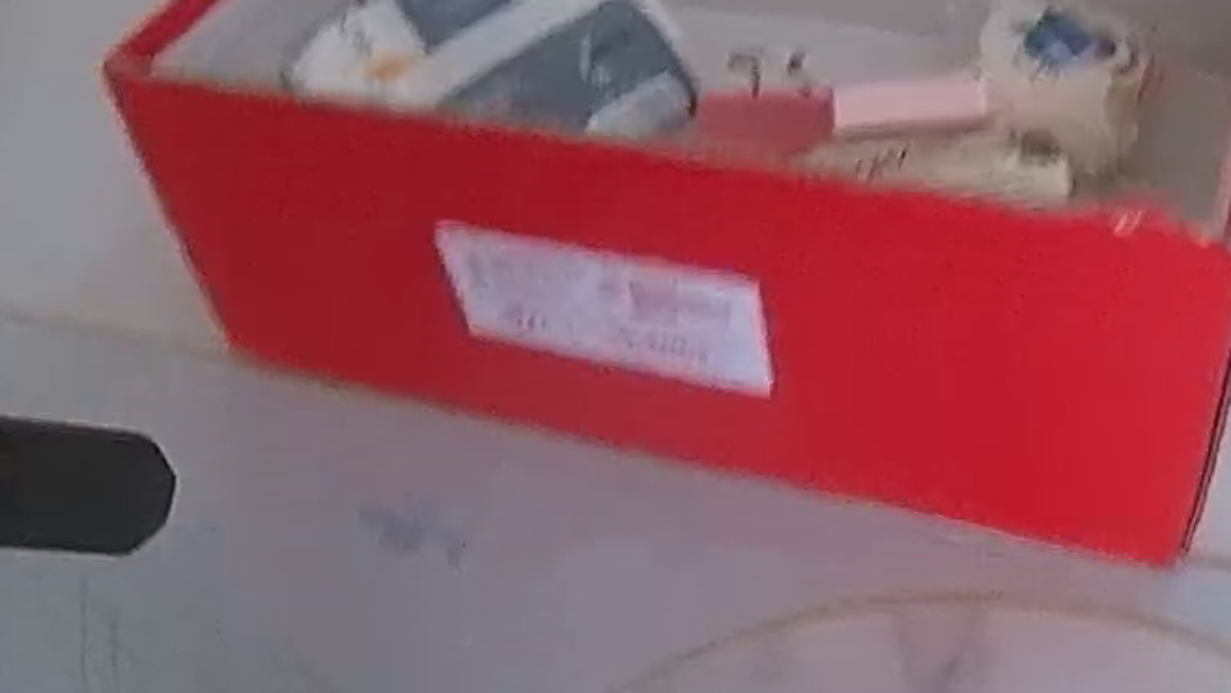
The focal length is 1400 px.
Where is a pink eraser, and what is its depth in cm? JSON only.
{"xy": [893, 107], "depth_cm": 34.9}
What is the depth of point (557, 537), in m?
0.351
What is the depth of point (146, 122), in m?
0.330
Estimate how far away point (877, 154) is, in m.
0.347
